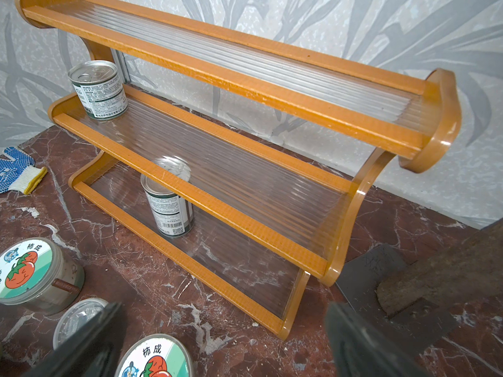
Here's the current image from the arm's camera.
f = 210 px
The jar seen at x=35, y=278: nearer than 200 millimeters to the end effector's fingertips? (Y/N)
N
